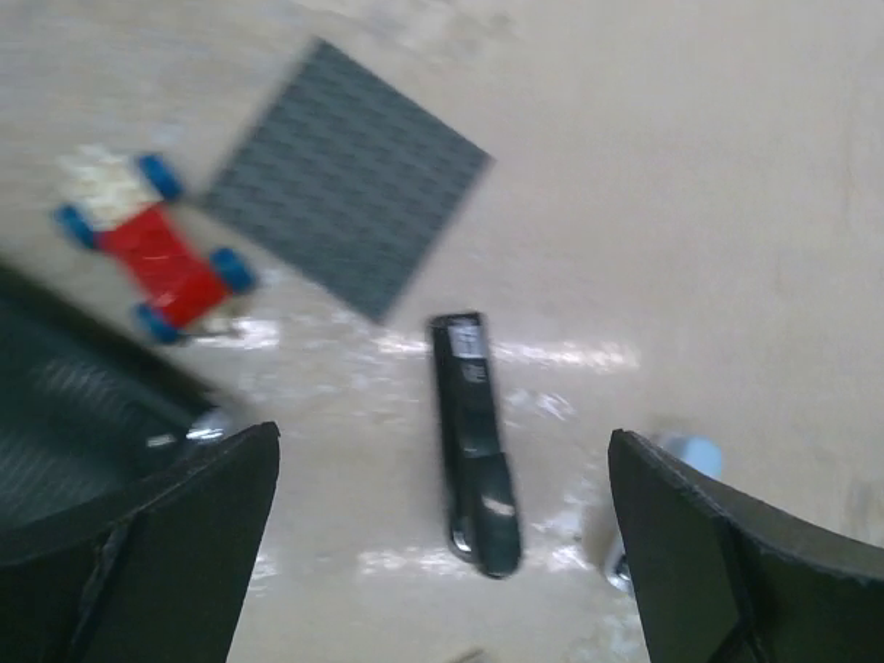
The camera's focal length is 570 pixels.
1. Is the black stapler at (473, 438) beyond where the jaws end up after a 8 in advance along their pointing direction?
No
